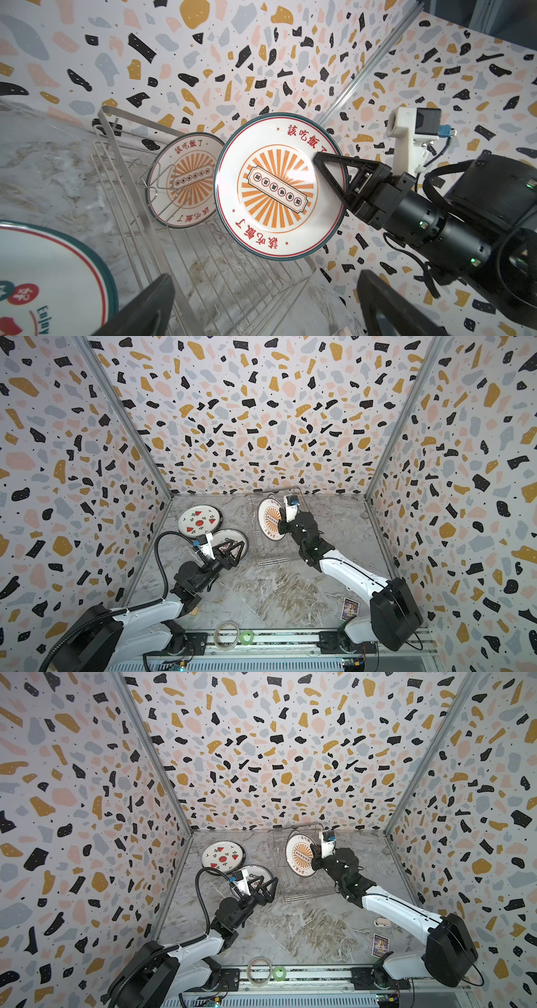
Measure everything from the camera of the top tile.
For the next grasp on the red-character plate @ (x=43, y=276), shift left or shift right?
left
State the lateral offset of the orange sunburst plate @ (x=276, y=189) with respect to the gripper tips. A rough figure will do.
right: 2 centimetres
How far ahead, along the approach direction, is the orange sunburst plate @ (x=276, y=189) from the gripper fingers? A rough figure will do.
17 centimetres
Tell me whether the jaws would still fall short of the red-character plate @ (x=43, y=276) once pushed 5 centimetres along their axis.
yes
